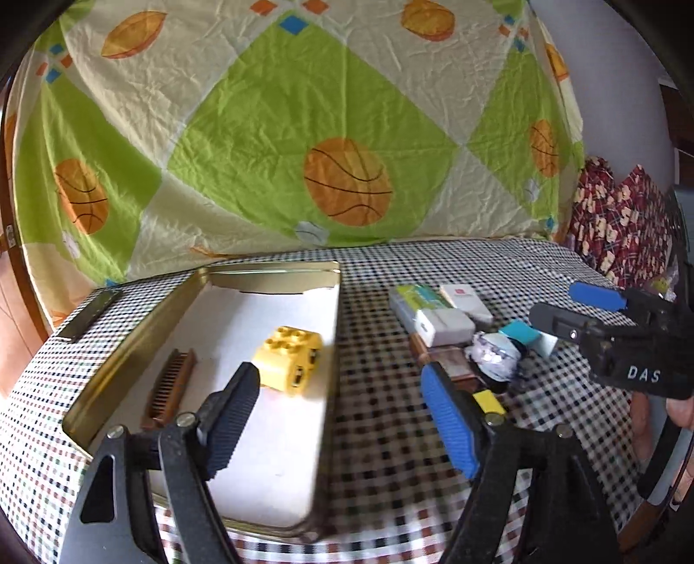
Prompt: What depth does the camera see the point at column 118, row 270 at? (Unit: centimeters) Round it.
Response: It's about 37 cm away.

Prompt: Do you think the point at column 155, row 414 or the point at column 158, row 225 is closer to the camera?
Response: That would be the point at column 155, row 414.

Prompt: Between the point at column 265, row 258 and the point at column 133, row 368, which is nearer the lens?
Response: The nearer one is the point at column 133, row 368.

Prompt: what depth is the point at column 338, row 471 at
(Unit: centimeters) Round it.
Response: I'd say 15 cm.

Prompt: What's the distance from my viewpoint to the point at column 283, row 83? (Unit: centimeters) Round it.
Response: Close to 31 cm.

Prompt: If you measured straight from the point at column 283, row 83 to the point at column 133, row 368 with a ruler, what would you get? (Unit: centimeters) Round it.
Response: Around 44 cm.

